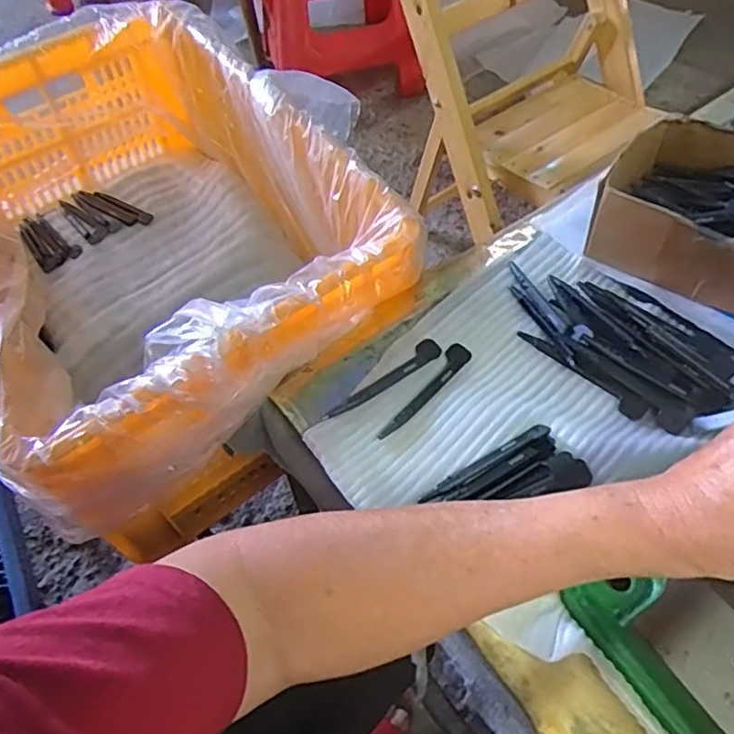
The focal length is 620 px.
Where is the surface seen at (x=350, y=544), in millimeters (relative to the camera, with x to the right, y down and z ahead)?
(-8, 81, 291)

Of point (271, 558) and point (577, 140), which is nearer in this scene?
point (271, 558)

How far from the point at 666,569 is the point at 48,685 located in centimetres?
25.3

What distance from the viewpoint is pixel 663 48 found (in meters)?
1.49

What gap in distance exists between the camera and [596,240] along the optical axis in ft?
1.60

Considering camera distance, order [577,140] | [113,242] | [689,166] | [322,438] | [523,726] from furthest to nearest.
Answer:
[577,140] > [113,242] > [689,166] > [322,438] > [523,726]

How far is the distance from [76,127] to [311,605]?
2.102 ft

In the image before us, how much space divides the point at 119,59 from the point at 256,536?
0.59 metres

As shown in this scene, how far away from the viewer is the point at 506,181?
94.8 cm

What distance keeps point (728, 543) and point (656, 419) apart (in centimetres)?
16.0

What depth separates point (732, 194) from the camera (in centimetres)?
46.3

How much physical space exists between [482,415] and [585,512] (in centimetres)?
14.1

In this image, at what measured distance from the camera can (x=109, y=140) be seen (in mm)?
719

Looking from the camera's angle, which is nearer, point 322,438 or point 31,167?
point 322,438

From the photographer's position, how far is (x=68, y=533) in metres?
0.47

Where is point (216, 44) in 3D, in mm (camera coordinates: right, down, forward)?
(-151, -323, 601)

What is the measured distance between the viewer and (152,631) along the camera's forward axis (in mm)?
241

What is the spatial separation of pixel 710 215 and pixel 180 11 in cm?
54.6

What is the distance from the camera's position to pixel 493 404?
0.43 m

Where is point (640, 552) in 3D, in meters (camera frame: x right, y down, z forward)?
(0.120, 0.081, 0.287)

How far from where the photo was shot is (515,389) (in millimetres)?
442

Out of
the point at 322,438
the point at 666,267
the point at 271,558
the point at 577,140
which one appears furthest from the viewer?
the point at 577,140

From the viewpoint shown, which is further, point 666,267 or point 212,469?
point 212,469
